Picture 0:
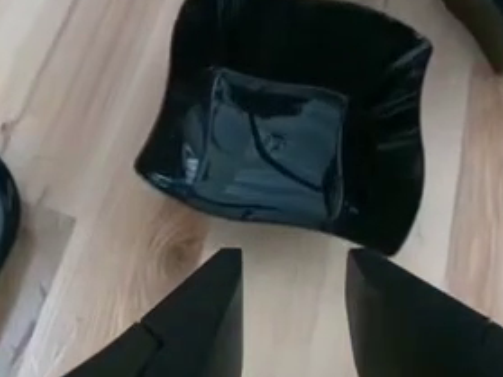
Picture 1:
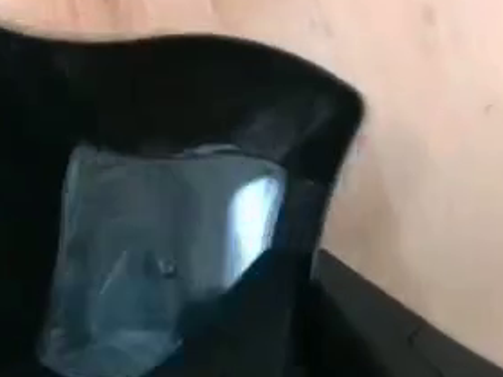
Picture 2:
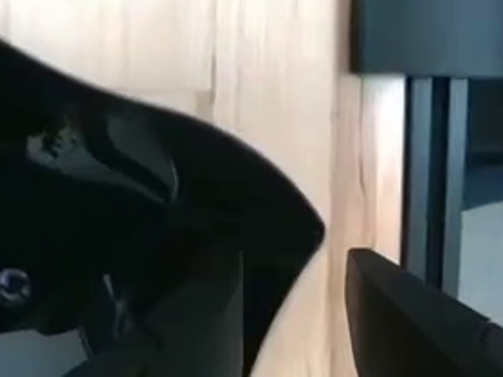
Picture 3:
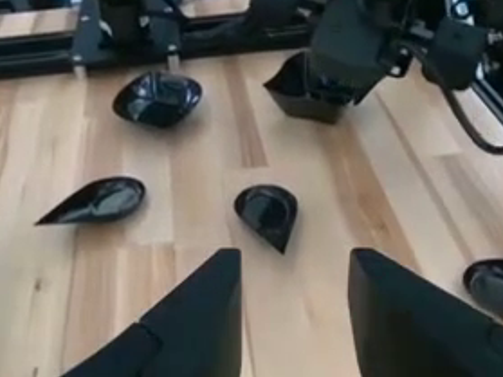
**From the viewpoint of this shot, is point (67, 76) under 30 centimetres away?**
no

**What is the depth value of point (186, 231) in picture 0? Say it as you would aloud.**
twenty centimetres

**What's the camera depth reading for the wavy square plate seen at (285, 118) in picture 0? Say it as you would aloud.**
twenty-two centimetres

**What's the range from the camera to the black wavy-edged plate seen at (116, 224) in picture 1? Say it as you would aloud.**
thirteen centimetres

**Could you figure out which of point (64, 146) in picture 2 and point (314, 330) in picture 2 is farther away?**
point (314, 330) in picture 2

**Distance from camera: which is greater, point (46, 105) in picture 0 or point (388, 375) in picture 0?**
point (46, 105) in picture 0

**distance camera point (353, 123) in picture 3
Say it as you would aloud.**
fifty-seven centimetres

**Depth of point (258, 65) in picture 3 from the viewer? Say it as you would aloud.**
sixty-seven centimetres

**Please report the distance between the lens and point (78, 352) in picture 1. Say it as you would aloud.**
thirteen centimetres

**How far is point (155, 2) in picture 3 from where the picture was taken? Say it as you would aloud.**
sixty-eight centimetres

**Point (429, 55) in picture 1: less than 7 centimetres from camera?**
no

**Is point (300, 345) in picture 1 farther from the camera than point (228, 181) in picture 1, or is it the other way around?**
point (228, 181) in picture 1

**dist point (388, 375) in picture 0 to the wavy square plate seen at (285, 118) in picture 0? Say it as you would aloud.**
fifteen centimetres

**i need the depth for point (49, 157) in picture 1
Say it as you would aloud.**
fourteen centimetres

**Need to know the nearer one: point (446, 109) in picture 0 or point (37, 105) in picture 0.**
point (37, 105) in picture 0

